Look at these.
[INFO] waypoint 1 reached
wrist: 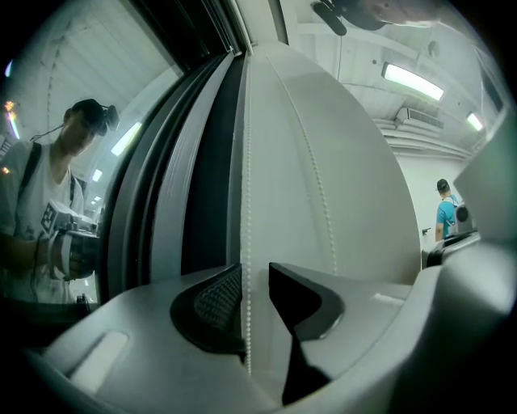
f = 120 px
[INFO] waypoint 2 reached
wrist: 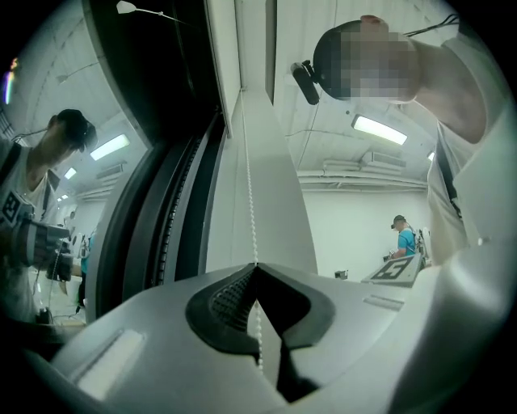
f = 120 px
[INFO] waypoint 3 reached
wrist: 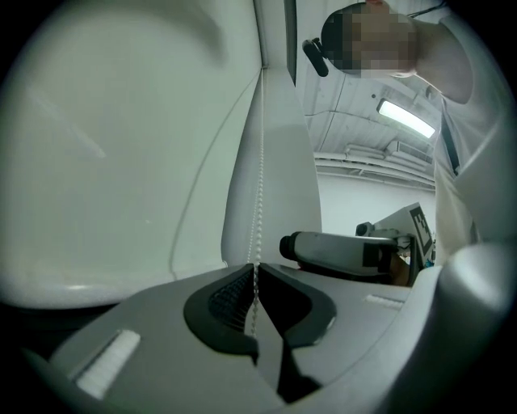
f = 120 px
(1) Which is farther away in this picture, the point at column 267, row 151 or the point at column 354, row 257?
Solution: point at column 267, row 151
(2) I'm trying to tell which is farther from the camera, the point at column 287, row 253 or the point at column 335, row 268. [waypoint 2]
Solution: point at column 335, row 268
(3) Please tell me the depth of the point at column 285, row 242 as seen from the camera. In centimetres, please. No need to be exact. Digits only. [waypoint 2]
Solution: 25
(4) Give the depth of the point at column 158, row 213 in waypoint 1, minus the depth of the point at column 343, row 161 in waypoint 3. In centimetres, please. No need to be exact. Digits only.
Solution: -160
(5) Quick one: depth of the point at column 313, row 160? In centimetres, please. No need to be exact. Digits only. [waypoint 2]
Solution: 198
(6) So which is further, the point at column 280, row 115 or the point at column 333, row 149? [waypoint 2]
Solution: point at column 333, row 149
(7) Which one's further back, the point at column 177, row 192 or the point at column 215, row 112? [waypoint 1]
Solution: point at column 215, row 112
